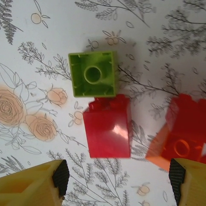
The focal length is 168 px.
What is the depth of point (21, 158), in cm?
18.0
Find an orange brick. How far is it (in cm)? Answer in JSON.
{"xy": [176, 147], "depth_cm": 12.7}
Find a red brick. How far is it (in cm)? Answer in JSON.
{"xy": [108, 126], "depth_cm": 11.8}
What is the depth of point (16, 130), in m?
0.170
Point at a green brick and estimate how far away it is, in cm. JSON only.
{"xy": [93, 74], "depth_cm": 12.5}
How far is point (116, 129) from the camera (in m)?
0.118
